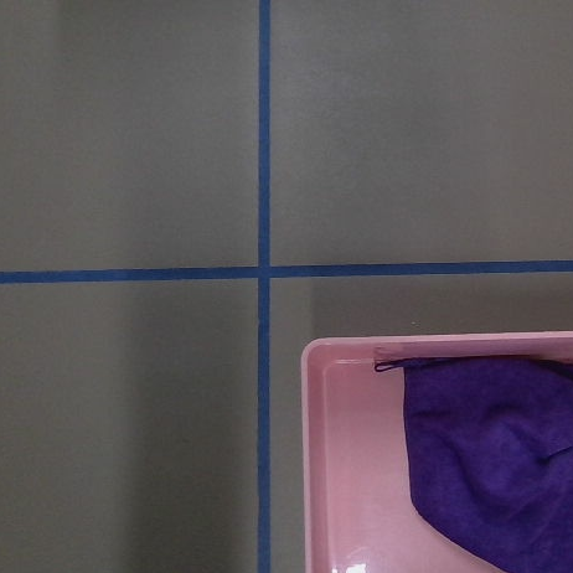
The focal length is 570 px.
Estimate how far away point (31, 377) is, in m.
0.47
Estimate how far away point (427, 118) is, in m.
0.53
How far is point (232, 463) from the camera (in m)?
0.47
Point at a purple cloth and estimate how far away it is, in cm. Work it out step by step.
Location: (521, 443)
Edges: (506, 357), (506, 569)
Apparent span = 569 - 357 = 212 px
Actual span: about 16.5 cm
Distance = focal length * actual span / apparent span = 570 * 16.5 / 212 = 44.4 cm
